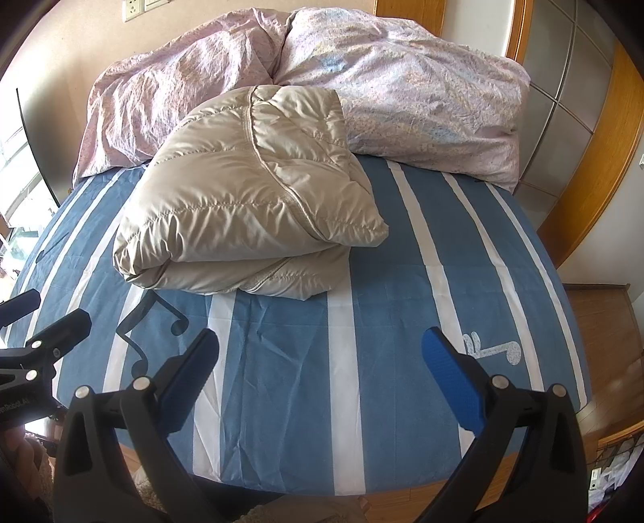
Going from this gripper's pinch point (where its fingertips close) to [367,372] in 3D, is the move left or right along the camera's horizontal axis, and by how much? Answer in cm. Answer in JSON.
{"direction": "right", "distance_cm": 4.4}

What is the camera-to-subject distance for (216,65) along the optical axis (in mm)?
343

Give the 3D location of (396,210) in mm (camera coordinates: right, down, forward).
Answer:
(119, -83, 370)

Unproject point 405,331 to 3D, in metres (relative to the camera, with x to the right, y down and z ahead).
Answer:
(0.091, 0.074, 0.248)

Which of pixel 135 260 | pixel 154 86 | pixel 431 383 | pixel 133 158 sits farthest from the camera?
pixel 133 158

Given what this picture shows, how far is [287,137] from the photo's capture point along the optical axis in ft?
0.78

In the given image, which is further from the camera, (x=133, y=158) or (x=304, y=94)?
(x=133, y=158)

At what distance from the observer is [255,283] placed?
24.0 cm

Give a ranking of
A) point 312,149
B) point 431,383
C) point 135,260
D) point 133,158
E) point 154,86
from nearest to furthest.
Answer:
point 135,260 < point 431,383 < point 312,149 < point 154,86 < point 133,158

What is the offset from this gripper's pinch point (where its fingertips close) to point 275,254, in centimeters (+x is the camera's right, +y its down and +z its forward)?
(-3.9, -4.3, 7.9)

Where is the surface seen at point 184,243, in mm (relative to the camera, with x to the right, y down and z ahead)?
(-109, -15, 177)

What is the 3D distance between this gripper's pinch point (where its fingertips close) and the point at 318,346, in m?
0.12

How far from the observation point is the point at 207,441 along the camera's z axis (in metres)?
0.16

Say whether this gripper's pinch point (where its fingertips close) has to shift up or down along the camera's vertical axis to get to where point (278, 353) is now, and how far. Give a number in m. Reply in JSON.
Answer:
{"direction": "down", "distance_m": 0.053}

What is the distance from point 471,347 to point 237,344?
0.26 meters

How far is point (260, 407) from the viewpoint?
0.635 ft

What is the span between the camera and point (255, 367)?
0.712ft

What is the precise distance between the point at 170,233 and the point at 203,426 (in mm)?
177

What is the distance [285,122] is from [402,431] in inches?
13.69

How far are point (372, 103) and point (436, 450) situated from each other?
0.52m

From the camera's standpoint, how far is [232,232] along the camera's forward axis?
18.2cm

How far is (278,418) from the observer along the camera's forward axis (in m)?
0.19

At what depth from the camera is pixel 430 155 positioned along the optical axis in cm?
42.9

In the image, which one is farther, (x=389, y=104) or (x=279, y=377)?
(x=389, y=104)

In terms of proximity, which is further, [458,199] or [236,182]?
[458,199]

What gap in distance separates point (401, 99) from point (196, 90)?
398 millimetres

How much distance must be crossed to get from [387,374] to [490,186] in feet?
1.67
